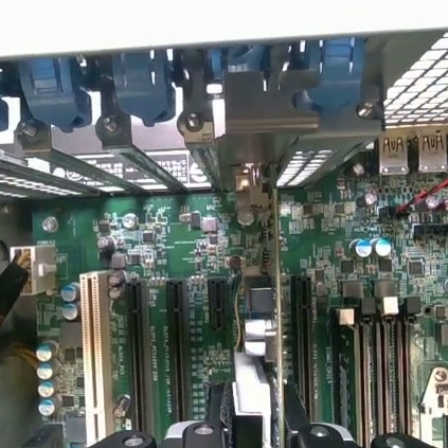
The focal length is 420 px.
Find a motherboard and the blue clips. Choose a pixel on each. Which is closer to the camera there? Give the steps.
Motherboard: pixel (391, 245), depth ≈ 20.7 cm
Blue clips: pixel (141, 82), depth ≈ 8.7 cm
Compare the depths: 8.7 < 20.7
Closer: blue clips
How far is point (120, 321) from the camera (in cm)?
21.4
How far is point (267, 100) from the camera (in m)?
0.098
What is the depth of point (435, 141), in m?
0.189
